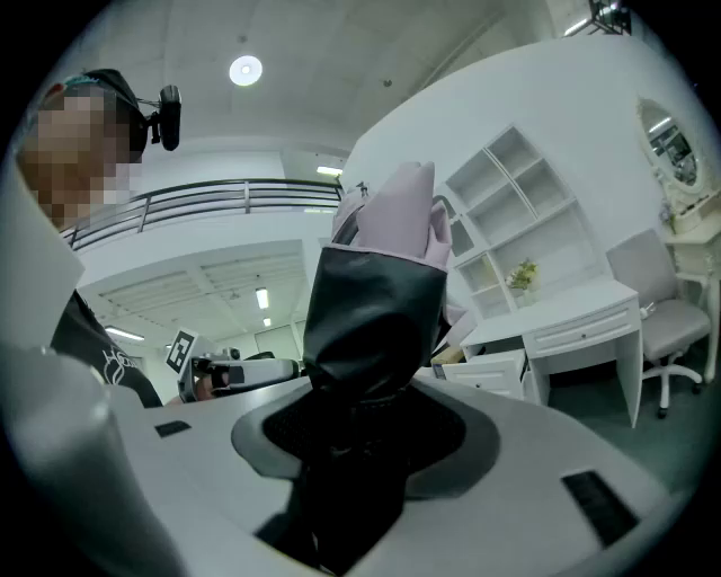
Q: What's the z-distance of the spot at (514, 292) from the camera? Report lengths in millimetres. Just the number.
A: 1120
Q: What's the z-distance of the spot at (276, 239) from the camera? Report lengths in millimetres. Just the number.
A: 1911
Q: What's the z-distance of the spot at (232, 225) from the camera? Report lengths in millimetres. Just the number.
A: 1655
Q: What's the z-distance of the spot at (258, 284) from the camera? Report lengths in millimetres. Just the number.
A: 3047
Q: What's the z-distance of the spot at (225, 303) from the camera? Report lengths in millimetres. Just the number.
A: 3044
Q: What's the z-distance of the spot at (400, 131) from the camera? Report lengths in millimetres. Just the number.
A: 1678
